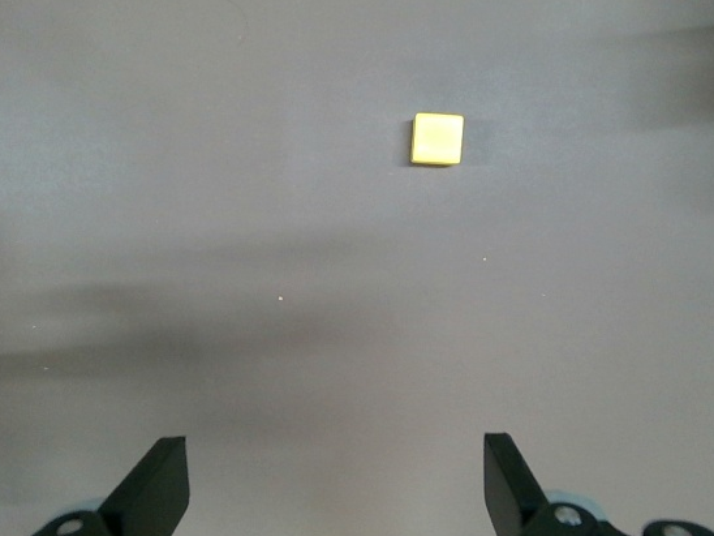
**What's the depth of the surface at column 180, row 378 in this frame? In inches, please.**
Roughly 25.1 inches.

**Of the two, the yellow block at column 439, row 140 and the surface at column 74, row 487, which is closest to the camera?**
the yellow block at column 439, row 140

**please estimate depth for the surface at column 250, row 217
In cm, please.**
Roughly 59.5 centimeters from the viewpoint.

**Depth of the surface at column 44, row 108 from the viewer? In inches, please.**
Close to 23.1 inches.

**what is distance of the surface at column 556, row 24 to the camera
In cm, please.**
Maybe 53.8 centimeters.

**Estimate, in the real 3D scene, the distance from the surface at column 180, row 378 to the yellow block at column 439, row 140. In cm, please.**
I get 42.6 centimeters.

